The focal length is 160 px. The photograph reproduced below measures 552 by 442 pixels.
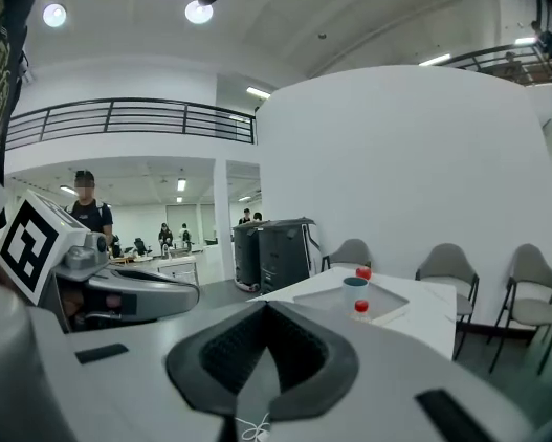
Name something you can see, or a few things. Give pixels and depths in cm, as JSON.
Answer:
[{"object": "cup", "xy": [355, 287], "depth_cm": 42.2}]

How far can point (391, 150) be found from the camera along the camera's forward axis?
1.29 meters

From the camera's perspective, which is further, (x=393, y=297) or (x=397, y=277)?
(x=397, y=277)

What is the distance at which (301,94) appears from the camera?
2.17 m

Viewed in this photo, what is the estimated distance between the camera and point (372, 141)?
56.60 inches

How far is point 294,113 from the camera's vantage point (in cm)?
232.9

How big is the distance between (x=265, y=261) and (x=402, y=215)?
1.53m

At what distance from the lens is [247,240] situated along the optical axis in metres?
2.31

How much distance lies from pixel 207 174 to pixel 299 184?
290.2 centimetres

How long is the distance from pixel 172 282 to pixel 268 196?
9.804 feet

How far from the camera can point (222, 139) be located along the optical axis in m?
2.89

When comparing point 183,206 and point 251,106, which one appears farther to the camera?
point 183,206

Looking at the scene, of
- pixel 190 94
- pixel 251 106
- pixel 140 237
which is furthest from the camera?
pixel 140 237

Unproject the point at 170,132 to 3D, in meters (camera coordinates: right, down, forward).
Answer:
(-1.900, -1.635, 2.329)

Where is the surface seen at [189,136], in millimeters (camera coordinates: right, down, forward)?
(-1588, -1579, 2502)

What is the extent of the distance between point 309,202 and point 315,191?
7.67 inches

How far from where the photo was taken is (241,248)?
235.9 centimetres

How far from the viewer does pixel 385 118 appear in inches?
49.98
